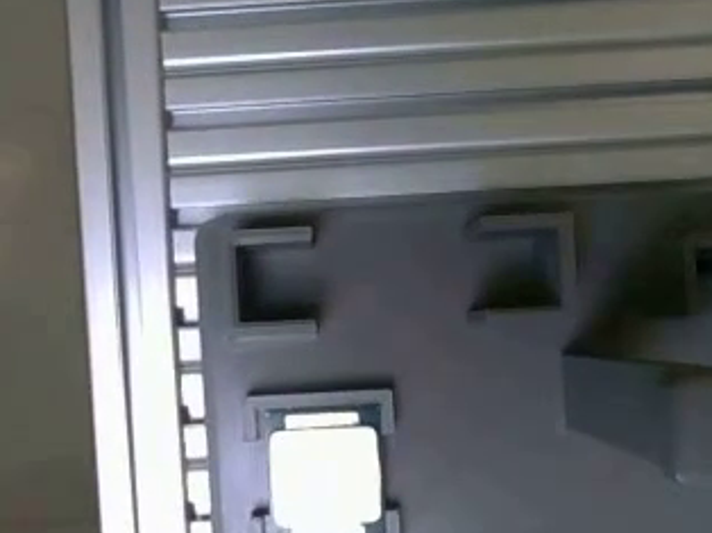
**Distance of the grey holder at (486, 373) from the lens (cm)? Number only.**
35.5

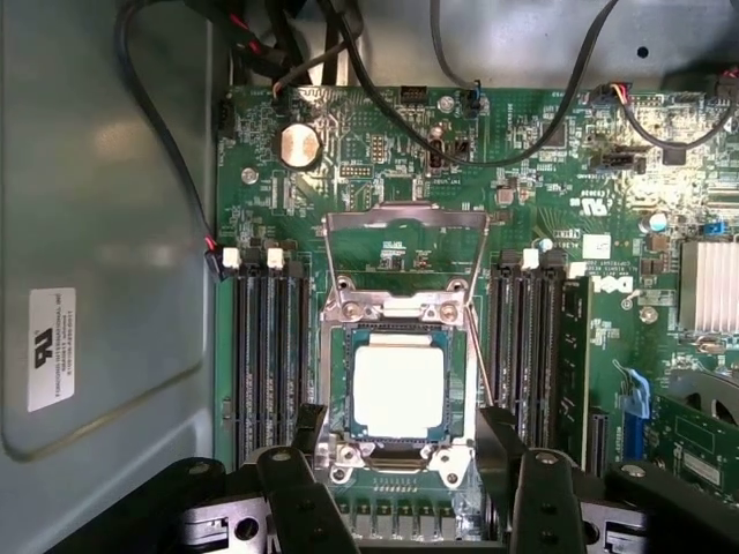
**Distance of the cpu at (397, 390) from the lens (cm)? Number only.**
21.4

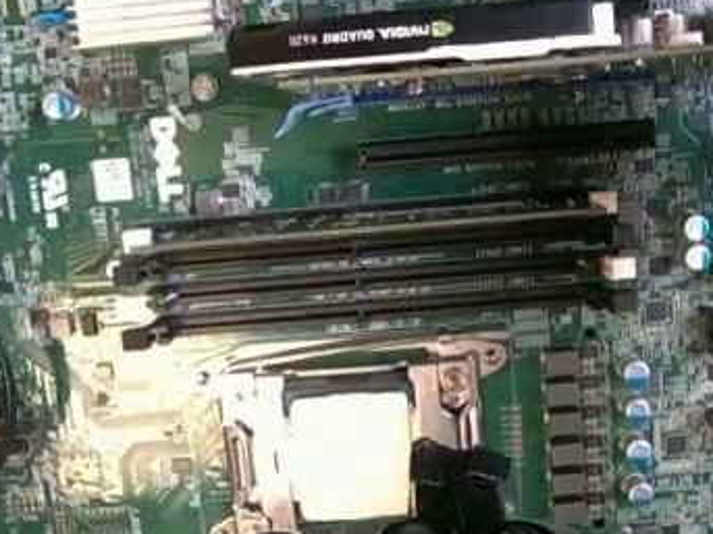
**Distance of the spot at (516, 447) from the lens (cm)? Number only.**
27.1

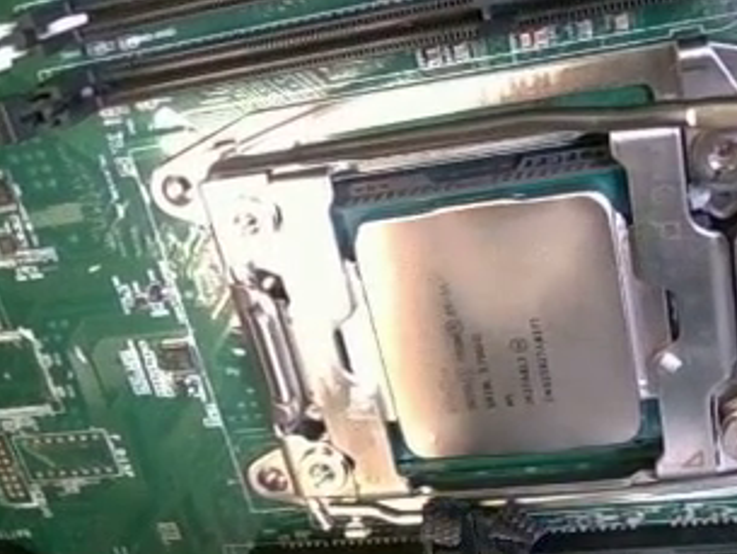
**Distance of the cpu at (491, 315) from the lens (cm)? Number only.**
14.2

